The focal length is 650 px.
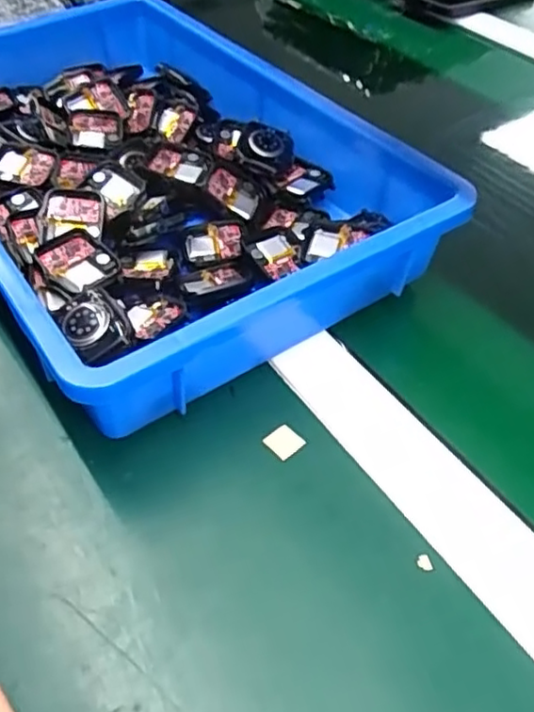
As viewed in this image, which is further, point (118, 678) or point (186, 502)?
point (186, 502)

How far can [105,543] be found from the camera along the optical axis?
0.28 meters

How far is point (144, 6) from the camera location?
53.2 cm

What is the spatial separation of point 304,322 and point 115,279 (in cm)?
10.8

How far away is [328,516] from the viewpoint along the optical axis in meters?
0.30

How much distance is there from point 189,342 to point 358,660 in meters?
0.14

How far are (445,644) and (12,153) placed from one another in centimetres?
38.5

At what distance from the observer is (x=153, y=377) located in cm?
27.7

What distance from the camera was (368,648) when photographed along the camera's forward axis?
0.26 m

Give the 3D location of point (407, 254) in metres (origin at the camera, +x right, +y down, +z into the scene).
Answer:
(0.075, -0.055, 0.352)

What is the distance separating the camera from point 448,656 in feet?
0.84

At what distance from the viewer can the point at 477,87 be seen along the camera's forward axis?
38.46 inches

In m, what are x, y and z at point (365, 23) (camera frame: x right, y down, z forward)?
(0.120, -0.410, 0.796)

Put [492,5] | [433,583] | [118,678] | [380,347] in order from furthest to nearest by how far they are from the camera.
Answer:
[492,5], [380,347], [433,583], [118,678]

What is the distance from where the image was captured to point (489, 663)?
25.6 centimetres

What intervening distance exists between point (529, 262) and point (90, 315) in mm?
870

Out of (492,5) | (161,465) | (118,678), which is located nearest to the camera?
(118,678)

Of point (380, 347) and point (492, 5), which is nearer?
point (380, 347)

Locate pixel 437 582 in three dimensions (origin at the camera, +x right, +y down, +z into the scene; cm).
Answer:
(7.1, 9.6, 27.9)

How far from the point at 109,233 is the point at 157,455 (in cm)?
14.8

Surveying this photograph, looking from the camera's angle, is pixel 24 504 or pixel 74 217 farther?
pixel 74 217

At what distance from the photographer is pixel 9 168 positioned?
42.0cm

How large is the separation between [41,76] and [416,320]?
360mm
